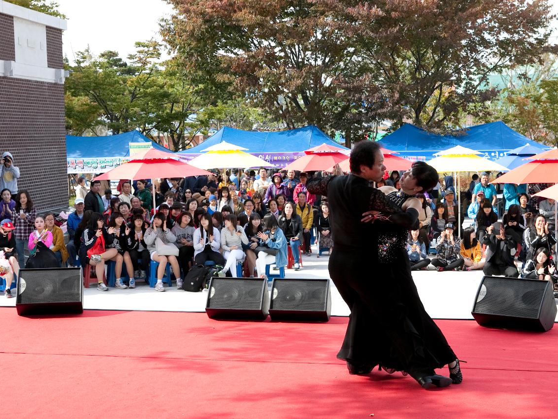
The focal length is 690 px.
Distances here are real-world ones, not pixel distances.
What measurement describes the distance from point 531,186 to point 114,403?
1333 cm

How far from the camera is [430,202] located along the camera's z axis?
15184mm

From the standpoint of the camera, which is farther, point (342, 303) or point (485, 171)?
point (485, 171)

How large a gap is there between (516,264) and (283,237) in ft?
14.2

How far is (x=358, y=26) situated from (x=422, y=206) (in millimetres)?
21049

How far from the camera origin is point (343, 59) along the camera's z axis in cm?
2722

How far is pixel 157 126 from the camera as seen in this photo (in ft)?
111

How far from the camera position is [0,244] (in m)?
10.7

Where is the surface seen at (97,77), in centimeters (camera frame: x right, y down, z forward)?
(-829, -605, 3170)

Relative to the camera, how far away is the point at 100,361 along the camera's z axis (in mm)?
6162

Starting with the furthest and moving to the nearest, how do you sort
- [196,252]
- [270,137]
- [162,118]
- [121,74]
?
[121,74] > [162,118] > [270,137] > [196,252]

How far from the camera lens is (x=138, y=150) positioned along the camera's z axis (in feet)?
68.0

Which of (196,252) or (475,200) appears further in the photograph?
(475,200)

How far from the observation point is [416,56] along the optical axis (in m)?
27.1

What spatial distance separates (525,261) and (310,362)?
678 centimetres

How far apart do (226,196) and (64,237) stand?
356 cm

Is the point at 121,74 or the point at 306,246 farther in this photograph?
the point at 121,74

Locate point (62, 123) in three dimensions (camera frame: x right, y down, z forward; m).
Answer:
(-5.64, -2.24, 18.04)

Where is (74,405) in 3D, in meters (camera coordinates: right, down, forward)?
(-1.47, 1.41, 4.99)

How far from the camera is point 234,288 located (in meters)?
7.89

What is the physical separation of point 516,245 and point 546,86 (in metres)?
25.0

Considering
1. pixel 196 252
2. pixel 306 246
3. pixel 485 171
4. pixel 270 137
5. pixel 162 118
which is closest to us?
pixel 196 252

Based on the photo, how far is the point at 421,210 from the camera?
16.1 feet
